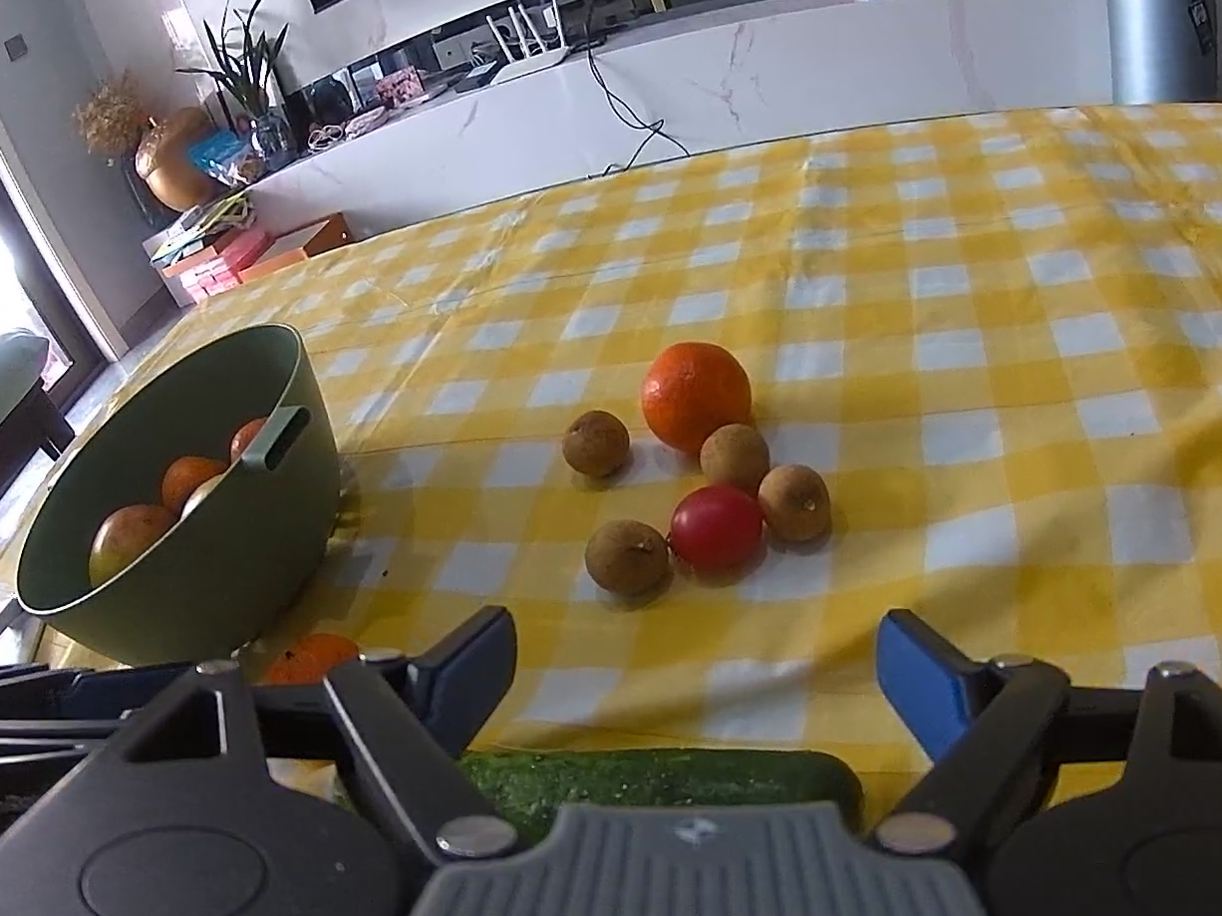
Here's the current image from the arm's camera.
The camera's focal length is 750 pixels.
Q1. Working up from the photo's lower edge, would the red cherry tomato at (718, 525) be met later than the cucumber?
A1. Yes

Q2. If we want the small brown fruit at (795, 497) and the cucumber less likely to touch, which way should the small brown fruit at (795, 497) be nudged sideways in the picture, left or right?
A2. Right

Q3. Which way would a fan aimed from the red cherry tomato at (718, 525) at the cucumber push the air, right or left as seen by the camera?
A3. Left

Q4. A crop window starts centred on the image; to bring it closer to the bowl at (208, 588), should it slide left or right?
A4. Left

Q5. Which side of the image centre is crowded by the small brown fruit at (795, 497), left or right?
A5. Right

